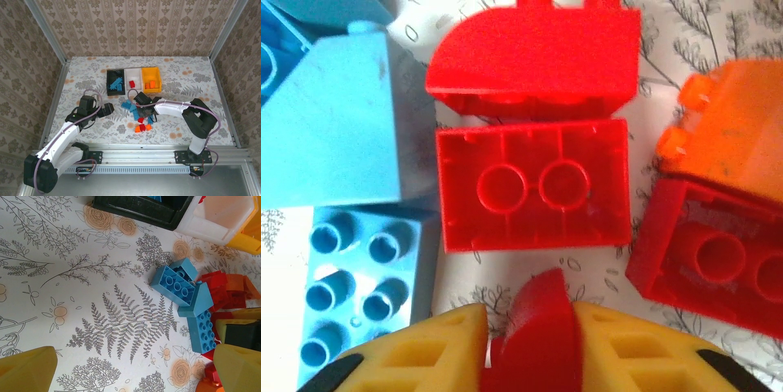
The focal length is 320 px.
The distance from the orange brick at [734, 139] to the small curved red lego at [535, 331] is 0.067 m.
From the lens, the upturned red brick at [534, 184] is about 0.082 m away.
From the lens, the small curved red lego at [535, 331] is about 0.075 m away.
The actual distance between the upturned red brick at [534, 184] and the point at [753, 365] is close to 0.097 m.
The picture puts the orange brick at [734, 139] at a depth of 0.077 m.
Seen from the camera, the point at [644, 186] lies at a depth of 0.102 m.
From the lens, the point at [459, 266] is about 0.107 m away.
